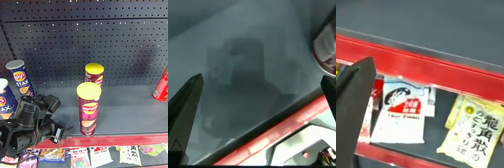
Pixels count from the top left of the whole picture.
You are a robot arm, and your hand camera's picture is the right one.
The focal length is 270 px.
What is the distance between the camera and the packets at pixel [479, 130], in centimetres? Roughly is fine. Roughly 71 cm from the viewpoint.
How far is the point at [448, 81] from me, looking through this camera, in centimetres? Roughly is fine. I'd say 36 cm.
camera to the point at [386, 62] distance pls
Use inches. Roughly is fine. Somewhere near 15 in.
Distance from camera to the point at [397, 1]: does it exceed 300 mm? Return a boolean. true
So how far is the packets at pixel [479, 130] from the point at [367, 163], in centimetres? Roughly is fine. That's roughly 58 cm.
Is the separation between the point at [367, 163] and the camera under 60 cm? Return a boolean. false
